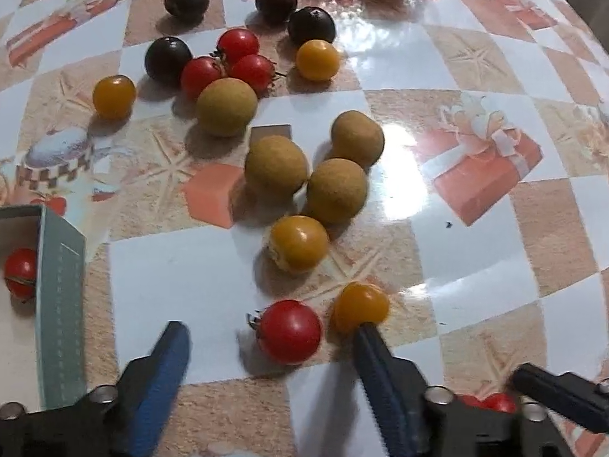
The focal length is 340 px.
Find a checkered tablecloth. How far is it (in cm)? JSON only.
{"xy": [178, 272], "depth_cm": 13.6}
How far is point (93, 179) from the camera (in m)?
0.148
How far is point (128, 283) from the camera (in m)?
0.134
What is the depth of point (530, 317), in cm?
13.0
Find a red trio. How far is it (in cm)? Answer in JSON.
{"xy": [235, 61], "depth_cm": 15.5}
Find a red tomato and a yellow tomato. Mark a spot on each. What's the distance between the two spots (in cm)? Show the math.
Red tomato: pixel (289, 331), depth ≈ 11.2 cm
Yellow tomato: pixel (360, 306), depth ≈ 11.8 cm
Gap across the image ≈ 2.7 cm
Depth gap = 11.8 - 11.2 = 0.6 cm
Distance = √(gap across the image² + depth gap²) = √(2.7² + 0.6²) = 2.8 cm
